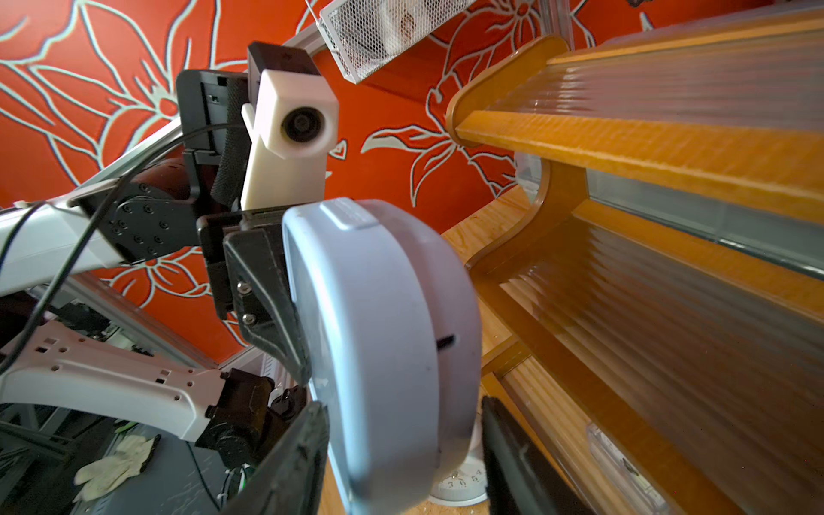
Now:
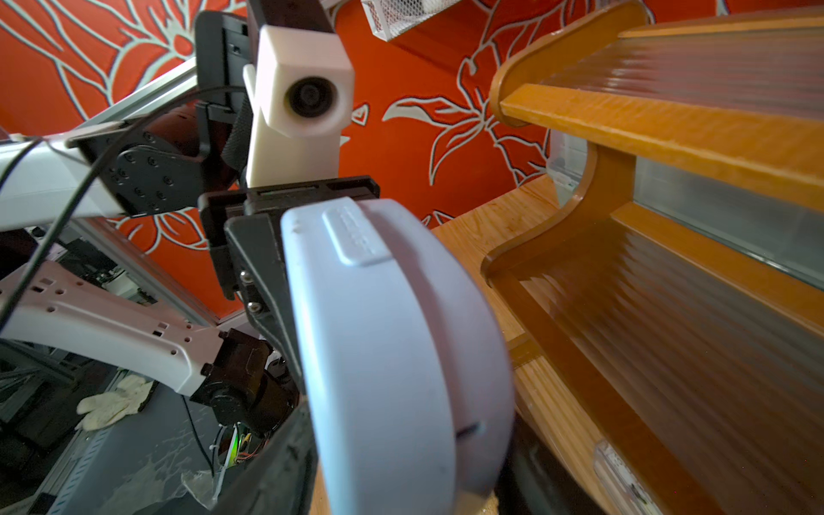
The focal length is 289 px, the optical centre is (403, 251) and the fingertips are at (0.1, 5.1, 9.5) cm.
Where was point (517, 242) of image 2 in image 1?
[492, 247]
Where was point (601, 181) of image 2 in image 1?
[557, 184]
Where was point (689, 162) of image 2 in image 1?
[591, 162]
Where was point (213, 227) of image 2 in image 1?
[211, 245]
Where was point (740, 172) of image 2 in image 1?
[625, 167]
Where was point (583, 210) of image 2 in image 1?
[545, 212]
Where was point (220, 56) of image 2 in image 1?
[201, 107]
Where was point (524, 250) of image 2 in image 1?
[499, 254]
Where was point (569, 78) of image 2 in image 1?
[510, 103]
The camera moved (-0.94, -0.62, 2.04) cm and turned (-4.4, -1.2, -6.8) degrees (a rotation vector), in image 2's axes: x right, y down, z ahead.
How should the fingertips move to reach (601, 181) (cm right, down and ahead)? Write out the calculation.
In image 1: (557, 184)
Lens distortion: small
Corrected for the turn = (557, 184) rotated by (4.4, 1.2, 6.8) degrees = (576, 179)
Parallax in x = 576 - 601 = -25 px
Pixels from centre = 576 - 403 = 173 px
Depth = (focal length · move right - pixels from centre · move ahead) / parallax = (289 · (-0.94) - 173 · 2.04) / (-25) = (-271.66 - 352.92) / (-25) = -624.58 / (-25) = 25.0 cm
Right of the camera ≈ 17.2 cm
Down from the camera ≈ -5.6 cm
Offset = (right, down, depth) - fingertips = (17.2, -5.6, 25.0) - (0.1, 5.1, 9.5) = (17.1, -10.7, 15.5) cm
Between the fingers? no
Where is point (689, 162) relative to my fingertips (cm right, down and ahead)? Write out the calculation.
In image 1: (591, 162)
Lens distortion: small
Corrected for the turn = (591, 162) rotated by (4.4, 1.2, 6.8) degrees = (615, 160)
Parallax in x = 615 - 689 = -74 px
Pixels from centre = 615 - 403 = 212 px
Depth = (focal length · move right - pixels from centre · move ahead) / parallax = (289 · (-0.94) - 212 · 2.04) / (-74) = (-271.66 - 432.48) / (-74) = -704.14 / (-74) = 9.5 cm
Right of the camera ≈ 9.5 cm
Down from the camera ≈ -2.7 cm
Offset = (right, down, depth) - fingertips = (9.5, -2.7, 9.5) - (0.1, 5.1, 9.5) = (9.4, -7.8, 0.0) cm
Between the fingers? no
